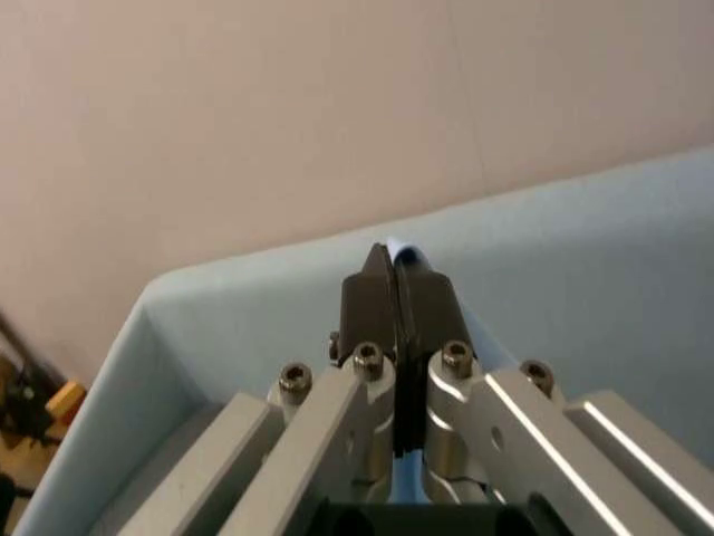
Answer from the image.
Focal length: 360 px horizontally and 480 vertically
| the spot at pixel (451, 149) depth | 0.683 m. |
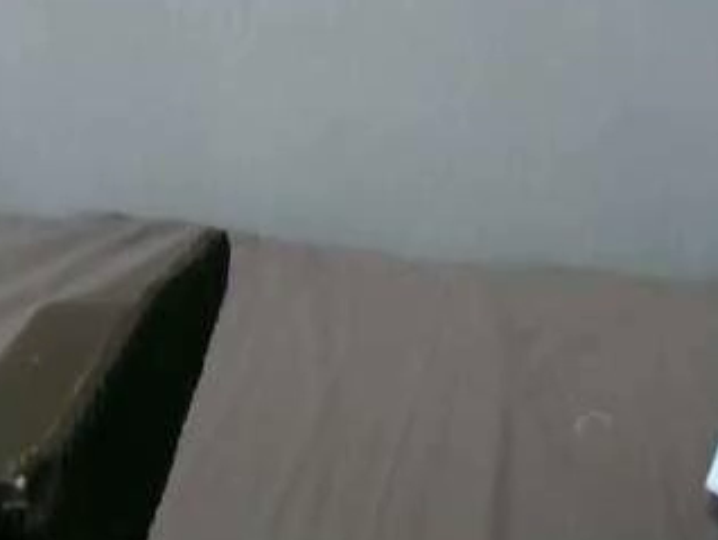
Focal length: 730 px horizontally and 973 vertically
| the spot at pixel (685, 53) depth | 0.723 m. |
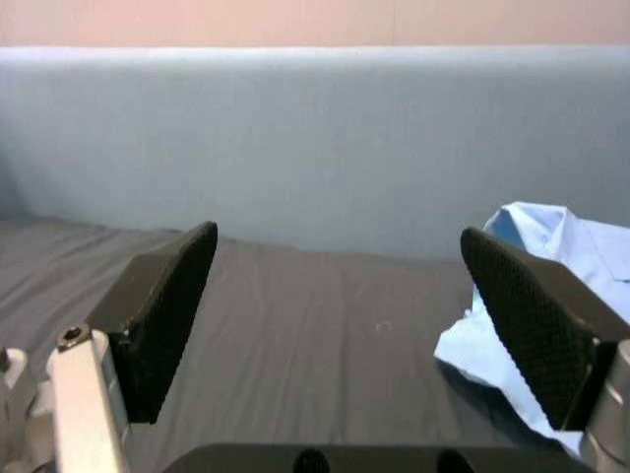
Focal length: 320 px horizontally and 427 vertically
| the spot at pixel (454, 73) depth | 0.698 m. |
